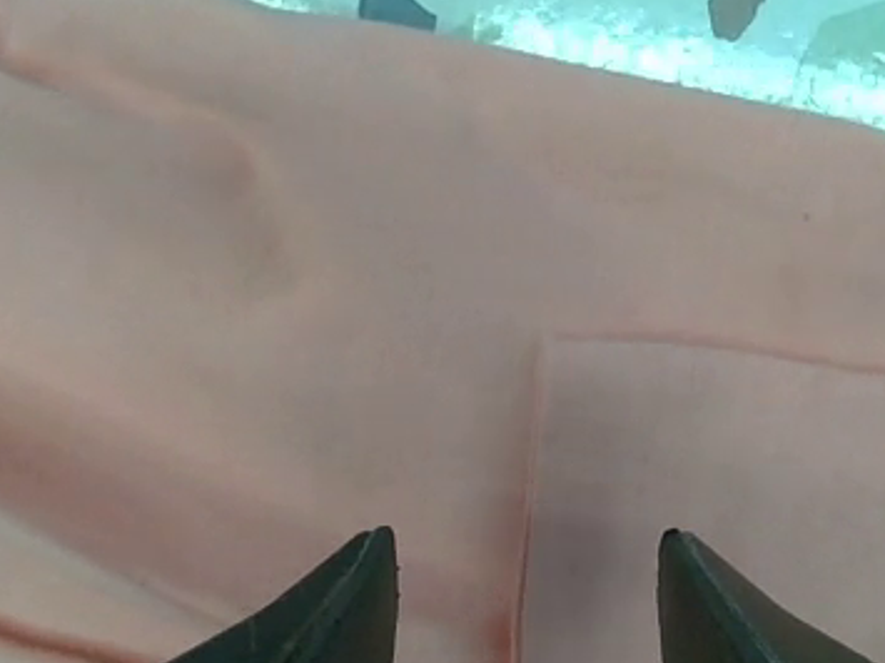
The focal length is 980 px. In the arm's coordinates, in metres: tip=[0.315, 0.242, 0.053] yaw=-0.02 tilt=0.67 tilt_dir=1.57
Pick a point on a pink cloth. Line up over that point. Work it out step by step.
Pink cloth: pixel (133, 287)
Where the gripper would land: (529, 489)
Gap right in the image ~ -0.072 m
Gap up in the image ~ 0.038 m
Image right, in the arm's axes = (cos(yaw), sin(yaw)) = (cos(-0.02), sin(-0.02)) = (1.000, -0.020)
Image up, in the arm's axes = (-sin(yaw), cos(yaw)) = (0.020, 1.000)
Move = gap right * image right + gap up * image up = -0.072 * (1.000, -0.020) + 0.038 * (0.020, 1.000) = (-0.071, 0.039) m
Target = tip + move = (0.315, 0.242) + (-0.071, 0.039) = (0.244, 0.281) m
Distance to move = sqrt((-0.071)**2 + 0.039**2) = 0.081 m
Already lined up (within 0.02 m)? 0.081 >= 0.02, so no
